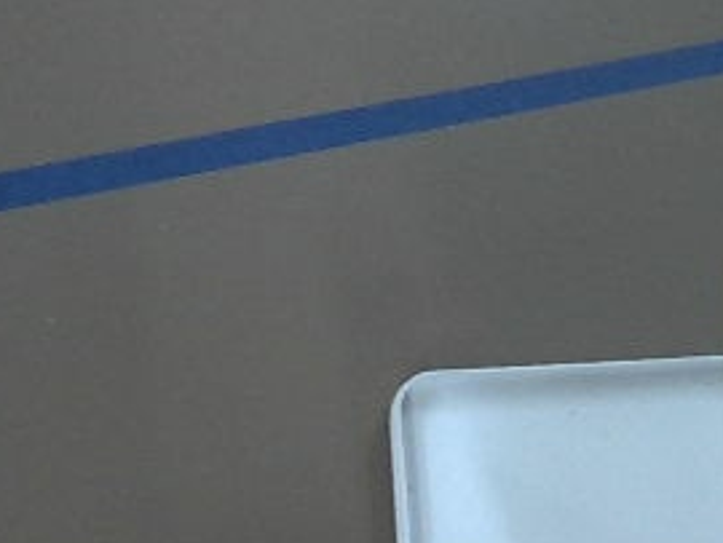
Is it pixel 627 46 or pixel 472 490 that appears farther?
pixel 627 46

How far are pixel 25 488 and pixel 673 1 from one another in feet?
0.745

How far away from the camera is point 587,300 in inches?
13.38

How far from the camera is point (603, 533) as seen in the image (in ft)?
1.062

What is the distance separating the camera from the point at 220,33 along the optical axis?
335mm

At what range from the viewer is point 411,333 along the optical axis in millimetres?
328

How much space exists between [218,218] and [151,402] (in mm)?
50

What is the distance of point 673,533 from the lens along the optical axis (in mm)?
328

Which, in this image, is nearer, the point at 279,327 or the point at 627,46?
the point at 279,327

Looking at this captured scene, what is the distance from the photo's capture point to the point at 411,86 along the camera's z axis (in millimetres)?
343

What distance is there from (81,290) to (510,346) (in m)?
0.112

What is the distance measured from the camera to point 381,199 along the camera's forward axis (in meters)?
0.334

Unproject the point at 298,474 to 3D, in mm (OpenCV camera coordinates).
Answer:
(-16, 51, 314)

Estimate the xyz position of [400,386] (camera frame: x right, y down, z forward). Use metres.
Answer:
(0.010, 0.030, 0.323)

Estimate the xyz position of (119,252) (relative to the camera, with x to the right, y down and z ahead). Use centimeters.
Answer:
(-6.1, -0.5, 31.7)

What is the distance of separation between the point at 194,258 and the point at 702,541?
15.4cm

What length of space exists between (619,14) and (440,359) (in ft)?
0.386

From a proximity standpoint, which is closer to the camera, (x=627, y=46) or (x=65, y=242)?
(x=65, y=242)

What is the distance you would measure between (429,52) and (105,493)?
0.147 m

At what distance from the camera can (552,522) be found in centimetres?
32.2

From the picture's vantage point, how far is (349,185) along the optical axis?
33.3 cm
